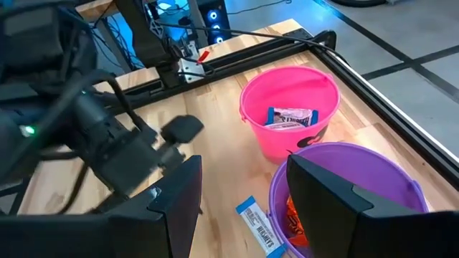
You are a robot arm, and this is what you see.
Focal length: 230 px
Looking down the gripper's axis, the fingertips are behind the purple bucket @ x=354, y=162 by 15.6 centimeters.
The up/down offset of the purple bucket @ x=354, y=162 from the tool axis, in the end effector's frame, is 8.3 centimeters down.
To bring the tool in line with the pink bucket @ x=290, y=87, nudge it right.
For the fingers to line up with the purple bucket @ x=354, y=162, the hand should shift 14.4 centimeters right.
